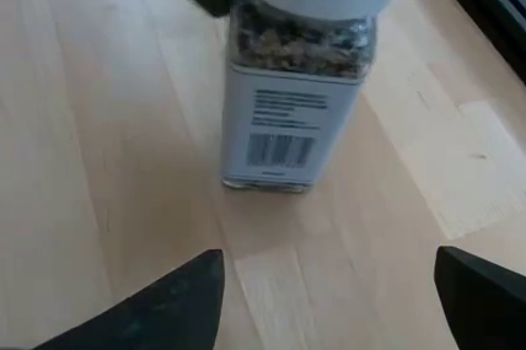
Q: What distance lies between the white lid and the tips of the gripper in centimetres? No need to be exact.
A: about 7 cm
